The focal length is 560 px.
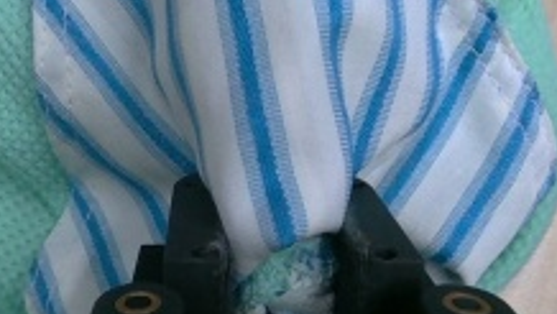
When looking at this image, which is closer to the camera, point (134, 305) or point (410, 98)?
point (134, 305)

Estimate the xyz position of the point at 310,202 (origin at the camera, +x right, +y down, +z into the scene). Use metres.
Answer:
(0.005, 0.007, 0.085)

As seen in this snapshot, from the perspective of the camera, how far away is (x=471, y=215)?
0.103 metres

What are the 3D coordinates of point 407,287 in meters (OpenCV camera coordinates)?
(0.017, 0.018, 0.077)

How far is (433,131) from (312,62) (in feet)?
0.100

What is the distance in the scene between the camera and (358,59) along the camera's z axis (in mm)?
93

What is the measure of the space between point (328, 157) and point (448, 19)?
0.040m

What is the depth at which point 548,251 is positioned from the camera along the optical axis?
13.8 cm

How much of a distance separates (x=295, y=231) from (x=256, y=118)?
0.059 ft

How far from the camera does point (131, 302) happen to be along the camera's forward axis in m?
0.071

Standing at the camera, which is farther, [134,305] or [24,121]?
[24,121]

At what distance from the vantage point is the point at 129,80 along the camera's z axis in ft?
0.324

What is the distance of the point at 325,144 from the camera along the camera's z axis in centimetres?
8.6

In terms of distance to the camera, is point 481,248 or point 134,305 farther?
point 481,248

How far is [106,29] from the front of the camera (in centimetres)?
9.9

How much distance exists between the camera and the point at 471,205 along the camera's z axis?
0.338 feet

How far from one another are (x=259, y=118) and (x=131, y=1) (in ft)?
0.117

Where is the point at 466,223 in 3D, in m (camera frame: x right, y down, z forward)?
(0.033, 0.012, 0.102)

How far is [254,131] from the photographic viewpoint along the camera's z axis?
0.279ft
